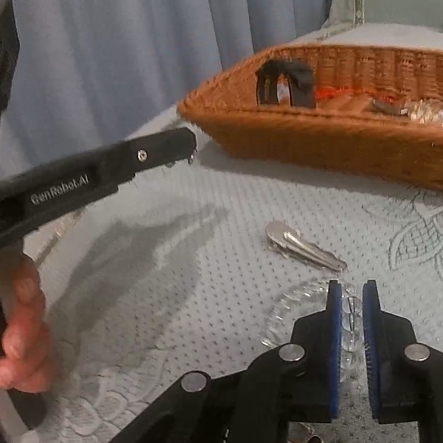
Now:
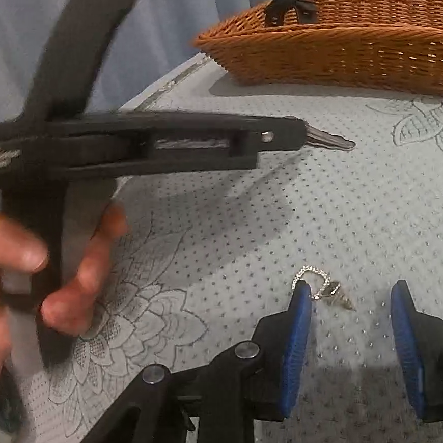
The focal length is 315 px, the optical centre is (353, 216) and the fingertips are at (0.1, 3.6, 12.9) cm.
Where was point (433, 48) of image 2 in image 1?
[440, 151]
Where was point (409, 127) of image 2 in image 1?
[406, 243]
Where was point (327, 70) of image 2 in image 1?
[321, 155]
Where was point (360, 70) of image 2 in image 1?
[358, 159]
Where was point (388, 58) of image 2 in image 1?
[388, 152]
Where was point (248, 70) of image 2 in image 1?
[235, 144]
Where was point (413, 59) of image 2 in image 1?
[416, 157]
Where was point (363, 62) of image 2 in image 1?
[361, 153]
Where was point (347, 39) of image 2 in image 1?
[344, 134]
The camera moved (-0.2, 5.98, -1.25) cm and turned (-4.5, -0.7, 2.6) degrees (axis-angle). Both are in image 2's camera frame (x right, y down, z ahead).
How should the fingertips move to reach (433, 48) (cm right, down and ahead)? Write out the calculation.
Match in image 1: (440, 151)
Lens distortion: too large to triangulate
Depth ≈ 18.8 cm
Right of the camera ≈ 5.5 cm
Down from the camera ≈ -11.5 cm
From the fingertips = (right, down, depth) - fingertips = (5.5, -11.5, 18.8) - (0.1, 3.6, 12.9) = (5.4, -15.1, 5.9) cm
Would the fingertips close on that exact spot? no
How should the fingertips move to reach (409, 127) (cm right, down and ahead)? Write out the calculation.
Match in image 1: (406, 243)
Lens distortion: small
Without the rotation = (406, 243) rotated by (4.5, 0.7, -2.6) degrees = (410, 216)
Parallax in y = 216 - 127 = 89 px
Pixels from centre = 216 - 216 = 0 px
Depth = (focal length * move down - pixels from centre * move ahead) / parallax = (315 * 5.98 - 0 * (-1.25)) / 89 = (1883.7 - 0) / 89 = 1883.7 / 89 = 21.2 cm
Right of the camera ≈ 3.9 cm
Down from the camera ≈ -6.2 cm
From the fingertips = (right, down, depth) - fingertips = (3.9, -6.2, 21.2) - (0.1, 3.6, 12.9) = (3.8, -9.8, 8.3) cm
Would the fingertips close on that exact spot? no
